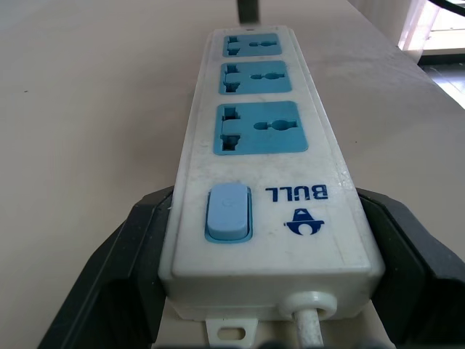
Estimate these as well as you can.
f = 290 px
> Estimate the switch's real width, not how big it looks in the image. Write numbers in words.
Twelve millimetres.
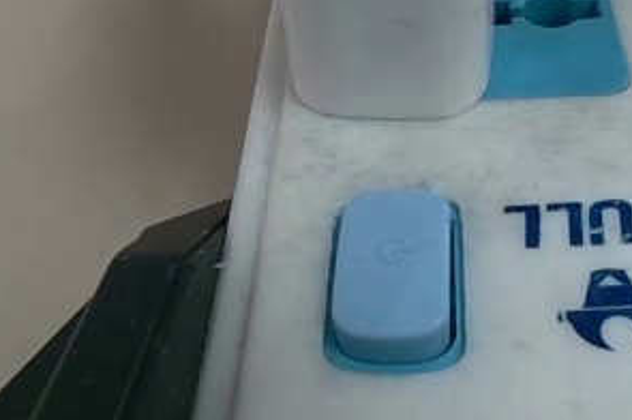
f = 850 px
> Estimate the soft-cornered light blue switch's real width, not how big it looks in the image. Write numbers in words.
Twelve millimetres.
